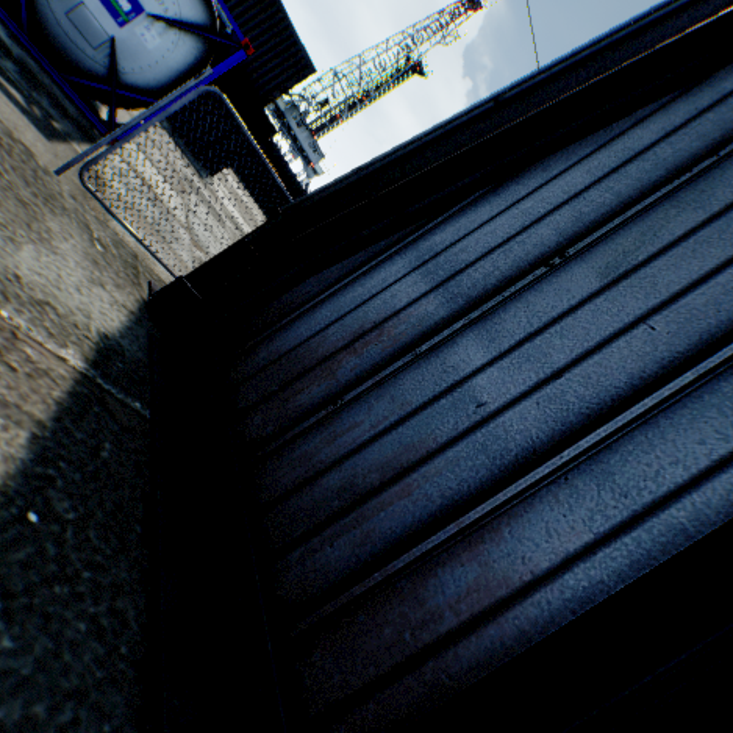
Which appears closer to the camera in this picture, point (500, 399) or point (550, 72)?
point (500, 399)

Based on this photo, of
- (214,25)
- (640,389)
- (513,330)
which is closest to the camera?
(640,389)

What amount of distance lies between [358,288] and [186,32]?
7666mm

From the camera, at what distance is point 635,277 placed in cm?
293

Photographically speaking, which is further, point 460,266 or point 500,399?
point 460,266

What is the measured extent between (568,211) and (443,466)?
2.19 m

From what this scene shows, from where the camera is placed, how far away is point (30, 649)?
192 centimetres

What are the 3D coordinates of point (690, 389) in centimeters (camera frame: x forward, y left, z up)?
(231, -160, -12)

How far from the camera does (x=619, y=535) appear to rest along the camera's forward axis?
6.71ft

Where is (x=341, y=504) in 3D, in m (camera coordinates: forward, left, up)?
(2.90, 0.13, -0.81)

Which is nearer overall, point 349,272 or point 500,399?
point 500,399

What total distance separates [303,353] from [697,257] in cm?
277

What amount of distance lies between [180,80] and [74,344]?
8033 millimetres

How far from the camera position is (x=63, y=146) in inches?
290

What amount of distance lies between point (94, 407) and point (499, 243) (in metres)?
2.96

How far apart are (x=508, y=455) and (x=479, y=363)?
71 cm

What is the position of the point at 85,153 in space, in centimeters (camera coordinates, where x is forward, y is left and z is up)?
(649, 327, 248)

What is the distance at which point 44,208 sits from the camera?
4.39m

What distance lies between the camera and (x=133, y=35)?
901 cm

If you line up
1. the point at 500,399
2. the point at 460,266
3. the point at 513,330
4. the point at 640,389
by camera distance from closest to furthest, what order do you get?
the point at 640,389 < the point at 500,399 < the point at 513,330 < the point at 460,266

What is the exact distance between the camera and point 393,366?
3444mm

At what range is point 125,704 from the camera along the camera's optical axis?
2.10m

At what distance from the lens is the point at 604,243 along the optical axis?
3239mm
